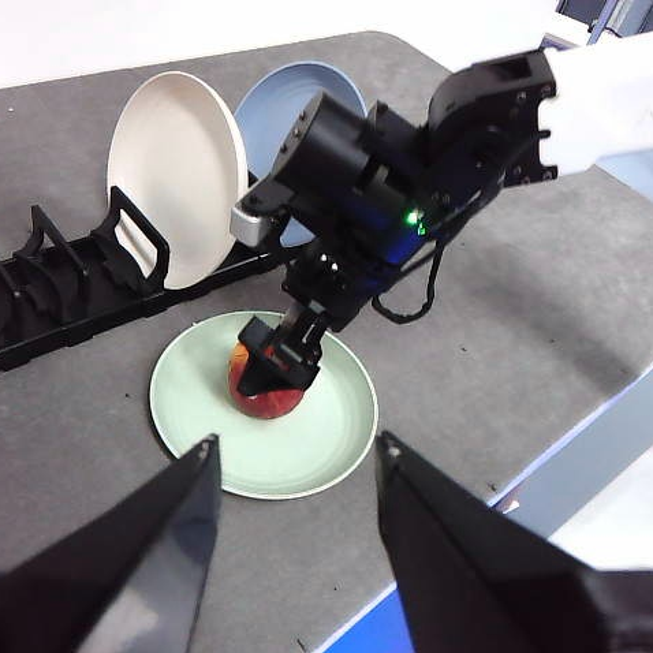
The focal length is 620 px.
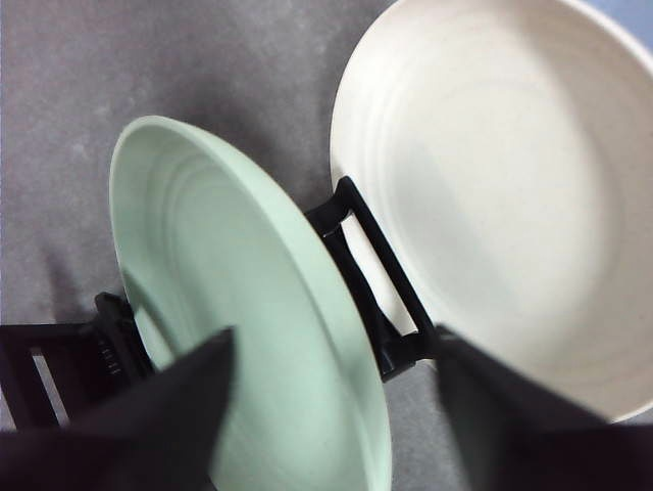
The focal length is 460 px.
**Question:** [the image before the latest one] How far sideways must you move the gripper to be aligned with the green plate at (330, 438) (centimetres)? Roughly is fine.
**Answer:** right 3

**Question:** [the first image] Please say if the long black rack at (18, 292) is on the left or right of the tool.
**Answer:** left

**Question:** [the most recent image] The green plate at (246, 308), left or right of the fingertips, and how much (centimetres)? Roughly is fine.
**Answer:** left 4

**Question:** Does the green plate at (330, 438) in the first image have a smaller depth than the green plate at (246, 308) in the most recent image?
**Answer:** no

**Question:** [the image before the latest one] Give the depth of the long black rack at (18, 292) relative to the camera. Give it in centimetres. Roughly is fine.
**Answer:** 50

